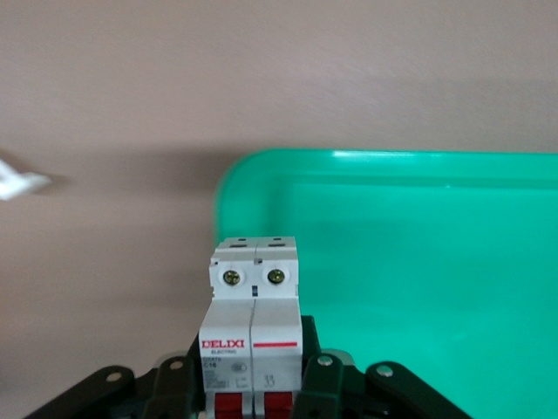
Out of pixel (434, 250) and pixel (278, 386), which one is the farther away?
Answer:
pixel (434, 250)
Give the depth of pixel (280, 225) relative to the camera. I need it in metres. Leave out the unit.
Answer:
0.219
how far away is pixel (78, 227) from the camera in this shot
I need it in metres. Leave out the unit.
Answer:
0.226
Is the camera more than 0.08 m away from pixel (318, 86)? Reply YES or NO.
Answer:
YES
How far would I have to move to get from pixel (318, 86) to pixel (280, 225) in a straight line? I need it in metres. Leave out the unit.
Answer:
0.088
